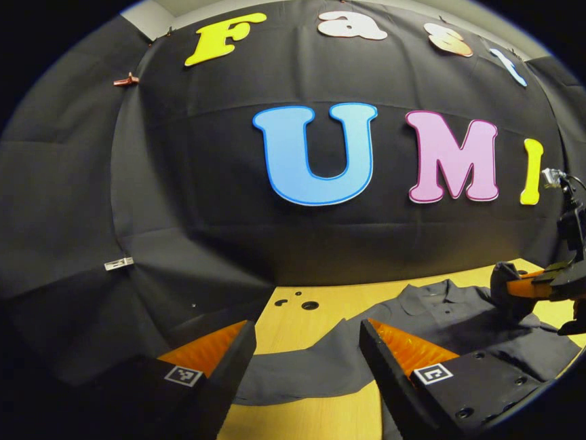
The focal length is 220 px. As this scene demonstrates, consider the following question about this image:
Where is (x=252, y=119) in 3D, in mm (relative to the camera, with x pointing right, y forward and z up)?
(-114, 535, 316)

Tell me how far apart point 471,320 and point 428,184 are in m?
0.452

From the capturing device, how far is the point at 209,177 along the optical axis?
1.969 feet

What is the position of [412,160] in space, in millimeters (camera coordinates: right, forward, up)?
(336, 529, 195)

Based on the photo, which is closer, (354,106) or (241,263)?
(354,106)

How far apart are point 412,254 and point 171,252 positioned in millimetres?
784

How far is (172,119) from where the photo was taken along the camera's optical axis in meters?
0.546

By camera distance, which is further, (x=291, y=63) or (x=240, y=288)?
(x=240, y=288)

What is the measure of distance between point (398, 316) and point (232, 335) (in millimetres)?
532

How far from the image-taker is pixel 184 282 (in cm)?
62.3

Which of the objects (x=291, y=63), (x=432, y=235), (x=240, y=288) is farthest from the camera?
(x=240, y=288)

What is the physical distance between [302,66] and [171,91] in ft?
1.405

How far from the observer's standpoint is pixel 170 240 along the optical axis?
2.027 feet

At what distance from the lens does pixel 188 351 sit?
0.087 metres

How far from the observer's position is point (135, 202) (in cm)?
54.6

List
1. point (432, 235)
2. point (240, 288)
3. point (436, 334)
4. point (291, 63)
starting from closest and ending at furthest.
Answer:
point (436, 334), point (291, 63), point (432, 235), point (240, 288)

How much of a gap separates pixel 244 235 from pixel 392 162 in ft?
1.634

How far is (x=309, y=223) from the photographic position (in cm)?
62.6

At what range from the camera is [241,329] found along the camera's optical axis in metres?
0.123

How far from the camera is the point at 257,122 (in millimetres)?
537

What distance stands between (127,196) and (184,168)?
0.697 feet

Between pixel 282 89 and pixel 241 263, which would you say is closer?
pixel 282 89

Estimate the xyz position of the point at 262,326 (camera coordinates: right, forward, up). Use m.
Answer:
(-0.085, 0.505, -0.315)
